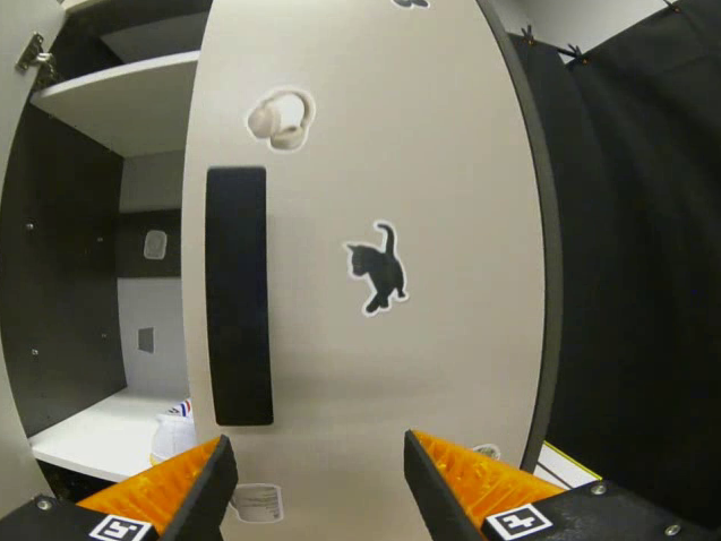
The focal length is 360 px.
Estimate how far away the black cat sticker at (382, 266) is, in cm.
21.6
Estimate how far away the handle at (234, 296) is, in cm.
16.5
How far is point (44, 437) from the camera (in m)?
0.312
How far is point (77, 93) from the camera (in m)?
0.325
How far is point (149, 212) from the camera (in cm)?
63.8
